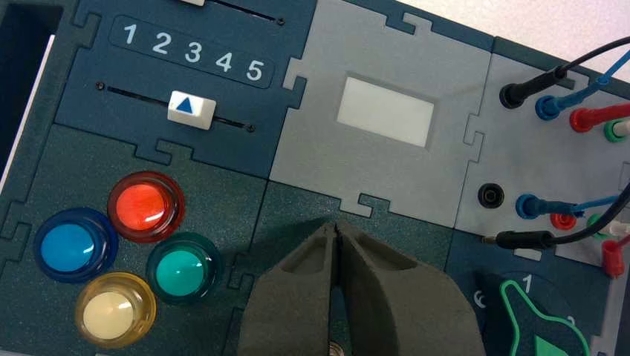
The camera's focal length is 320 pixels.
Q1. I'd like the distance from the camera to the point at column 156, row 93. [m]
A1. Approximately 0.154 m

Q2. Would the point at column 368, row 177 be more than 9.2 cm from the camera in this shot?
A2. Yes

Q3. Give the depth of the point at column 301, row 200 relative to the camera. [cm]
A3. Approximately 16.1 cm

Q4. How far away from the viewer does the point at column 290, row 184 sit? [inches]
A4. Approximately 6.4 in

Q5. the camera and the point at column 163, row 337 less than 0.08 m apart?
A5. No

